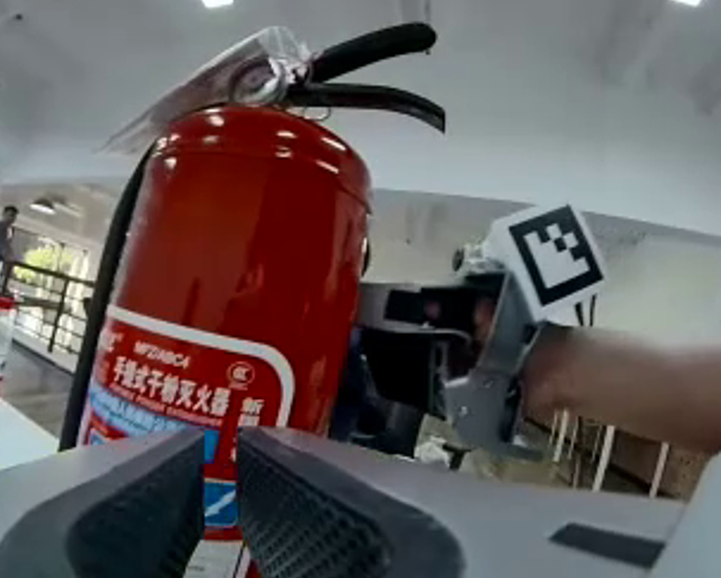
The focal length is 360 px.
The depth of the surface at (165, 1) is 85.7in.
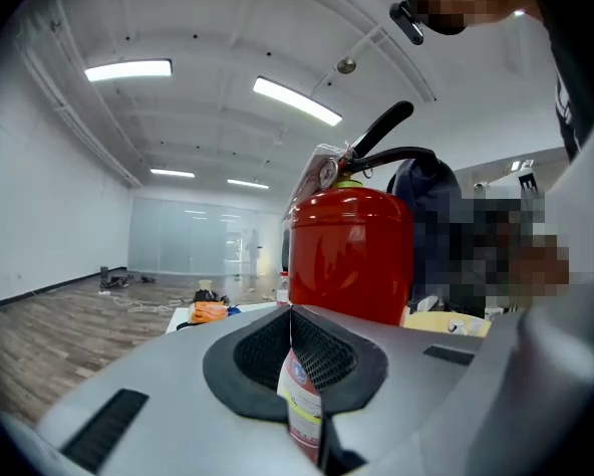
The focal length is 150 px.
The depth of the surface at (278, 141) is 123.5in.
